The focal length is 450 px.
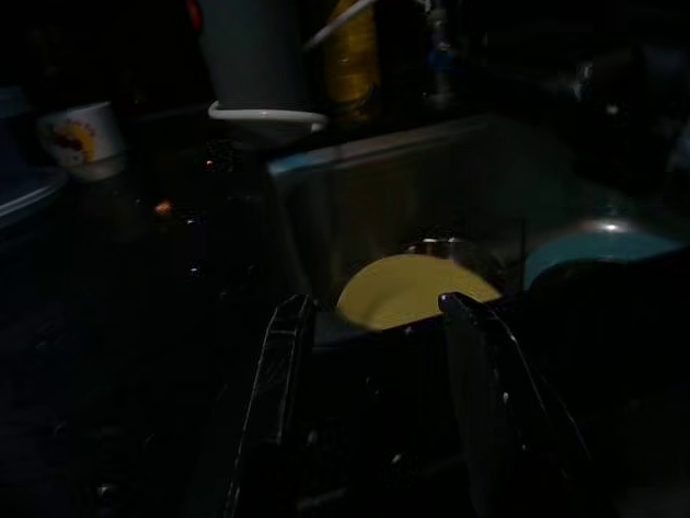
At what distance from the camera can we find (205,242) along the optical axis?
1.094 feet

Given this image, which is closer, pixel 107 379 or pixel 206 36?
pixel 107 379

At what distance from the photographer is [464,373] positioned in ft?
0.298

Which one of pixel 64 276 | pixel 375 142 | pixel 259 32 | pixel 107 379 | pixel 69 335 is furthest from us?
pixel 375 142

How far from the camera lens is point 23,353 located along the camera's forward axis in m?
0.238

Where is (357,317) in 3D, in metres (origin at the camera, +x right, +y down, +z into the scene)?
(0.011, 0.053, 0.405)

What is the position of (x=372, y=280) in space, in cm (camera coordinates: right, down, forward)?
(2.7, 2.1, 43.6)

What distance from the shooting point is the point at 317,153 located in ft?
1.781

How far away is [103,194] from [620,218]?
643mm

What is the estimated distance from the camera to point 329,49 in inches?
21.70

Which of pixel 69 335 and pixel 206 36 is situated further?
pixel 206 36

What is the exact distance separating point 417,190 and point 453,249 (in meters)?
0.088

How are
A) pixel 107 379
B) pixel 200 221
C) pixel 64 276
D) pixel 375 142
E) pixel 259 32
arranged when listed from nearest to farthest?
pixel 107 379, pixel 64 276, pixel 200 221, pixel 259 32, pixel 375 142

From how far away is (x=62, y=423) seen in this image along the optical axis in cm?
18.8

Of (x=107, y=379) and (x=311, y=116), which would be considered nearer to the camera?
(x=107, y=379)

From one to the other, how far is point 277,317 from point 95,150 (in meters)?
0.514

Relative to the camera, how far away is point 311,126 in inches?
19.92

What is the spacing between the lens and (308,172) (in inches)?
20.64

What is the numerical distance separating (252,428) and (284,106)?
485 millimetres

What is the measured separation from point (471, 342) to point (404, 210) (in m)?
0.491

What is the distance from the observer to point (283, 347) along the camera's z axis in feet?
0.266

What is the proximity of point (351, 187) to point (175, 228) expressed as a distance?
0.760 ft

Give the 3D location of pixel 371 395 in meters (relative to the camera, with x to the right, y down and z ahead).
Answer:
(0.010, 0.049, 0.159)
